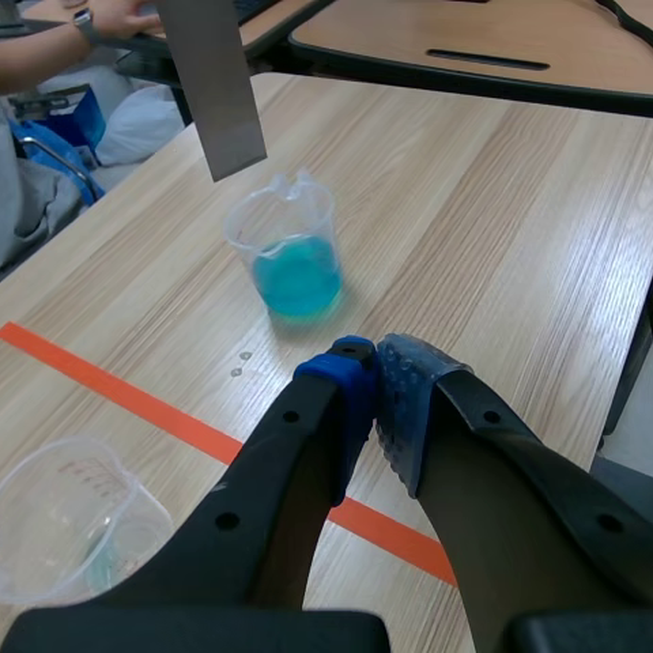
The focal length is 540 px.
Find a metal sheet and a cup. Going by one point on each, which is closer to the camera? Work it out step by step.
Metal sheet: at (200, 27), depth ~ 29.9 cm
Cup: at (279, 227), depth ~ 49.0 cm
Depths: 29.9 < 49.0
Closer to the camera: metal sheet
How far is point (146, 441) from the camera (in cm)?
42.1
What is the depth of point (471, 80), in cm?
70.0
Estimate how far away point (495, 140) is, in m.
0.60
